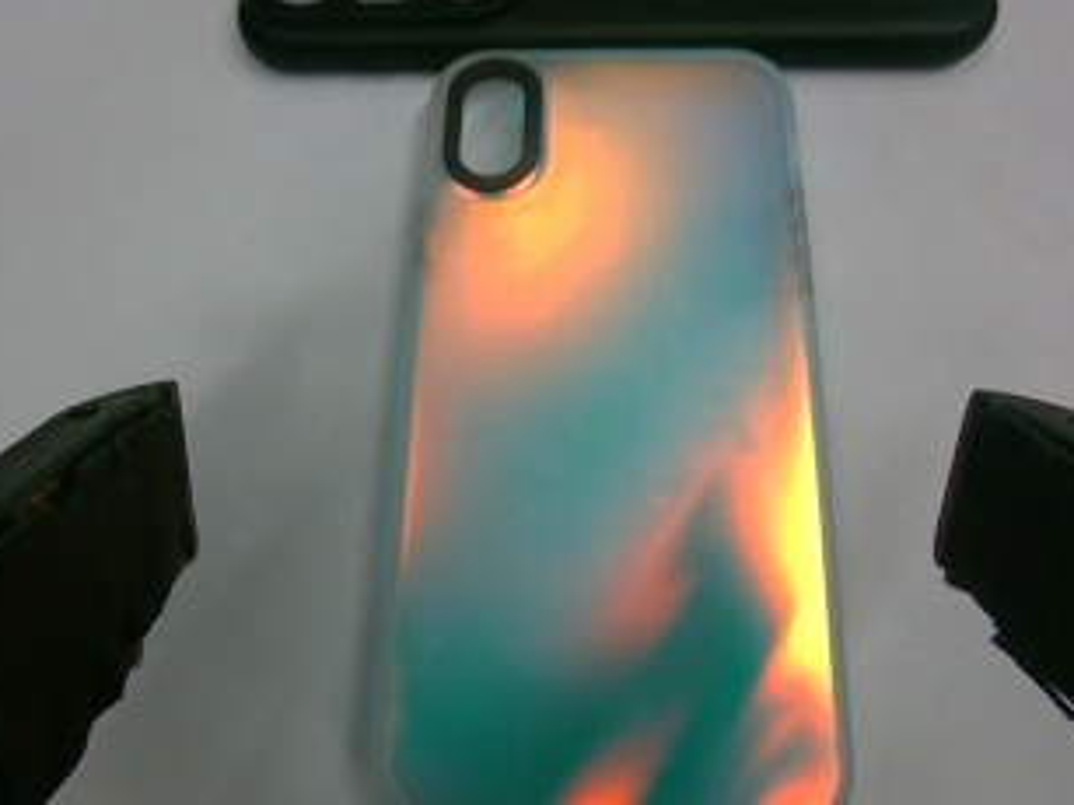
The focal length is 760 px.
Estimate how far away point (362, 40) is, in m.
0.162
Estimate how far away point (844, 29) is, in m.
0.159
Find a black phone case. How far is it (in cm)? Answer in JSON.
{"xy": [820, 15], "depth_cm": 16.0}
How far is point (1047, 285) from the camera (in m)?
0.149
